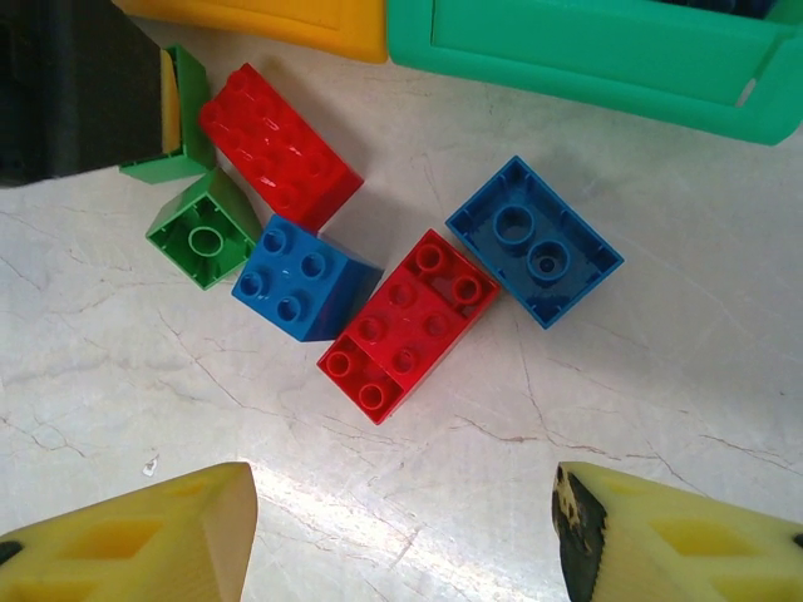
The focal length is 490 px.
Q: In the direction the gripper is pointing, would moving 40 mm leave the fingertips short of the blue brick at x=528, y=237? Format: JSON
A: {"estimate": true}
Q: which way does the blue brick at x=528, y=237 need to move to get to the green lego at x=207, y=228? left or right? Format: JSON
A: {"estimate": "left"}
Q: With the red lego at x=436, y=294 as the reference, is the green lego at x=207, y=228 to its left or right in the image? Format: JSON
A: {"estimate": "left"}
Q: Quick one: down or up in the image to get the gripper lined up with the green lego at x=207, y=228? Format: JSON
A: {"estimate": "up"}
